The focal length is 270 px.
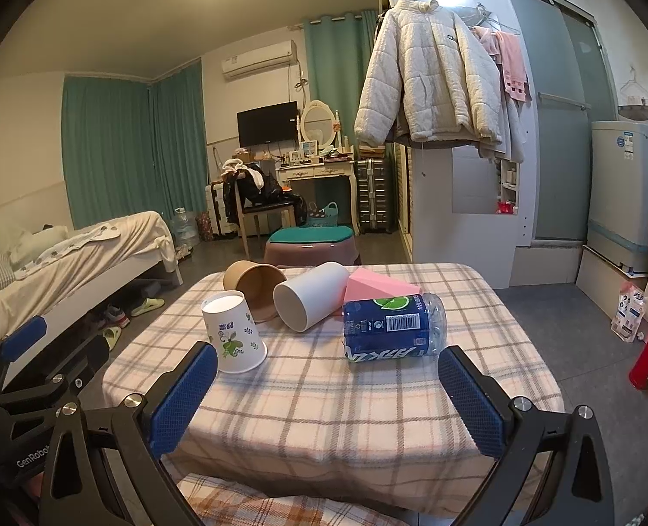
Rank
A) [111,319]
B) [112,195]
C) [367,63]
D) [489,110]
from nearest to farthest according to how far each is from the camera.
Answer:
1. [489,110]
2. [111,319]
3. [367,63]
4. [112,195]

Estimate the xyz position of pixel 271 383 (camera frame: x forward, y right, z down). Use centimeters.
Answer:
(26.6, -5.8, 13.2)

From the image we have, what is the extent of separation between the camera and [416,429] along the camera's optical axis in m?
0.188

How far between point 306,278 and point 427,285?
216 mm

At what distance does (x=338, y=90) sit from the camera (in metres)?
2.364

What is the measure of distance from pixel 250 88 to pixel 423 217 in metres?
2.610

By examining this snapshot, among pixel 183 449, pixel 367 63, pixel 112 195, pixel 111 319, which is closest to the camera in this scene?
pixel 183 449

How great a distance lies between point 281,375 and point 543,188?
1.588 m

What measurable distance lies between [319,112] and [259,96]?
78.5 cm

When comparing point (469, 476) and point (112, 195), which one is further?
point (112, 195)

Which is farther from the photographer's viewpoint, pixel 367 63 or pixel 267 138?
pixel 267 138

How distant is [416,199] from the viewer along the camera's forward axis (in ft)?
3.975

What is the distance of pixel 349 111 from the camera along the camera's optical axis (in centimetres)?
243.1

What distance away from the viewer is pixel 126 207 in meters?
2.705

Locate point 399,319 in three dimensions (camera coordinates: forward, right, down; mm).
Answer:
(256, 75, 57)

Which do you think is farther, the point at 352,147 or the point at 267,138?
the point at 267,138

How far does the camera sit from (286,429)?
0.679 ft

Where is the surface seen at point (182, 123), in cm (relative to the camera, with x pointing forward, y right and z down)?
(290.1, -193.9, -191.7)

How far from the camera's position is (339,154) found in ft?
7.645

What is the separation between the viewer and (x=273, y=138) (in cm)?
267.7

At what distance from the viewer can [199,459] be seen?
227mm

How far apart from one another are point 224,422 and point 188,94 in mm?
3919

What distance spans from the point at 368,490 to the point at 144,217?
1873mm
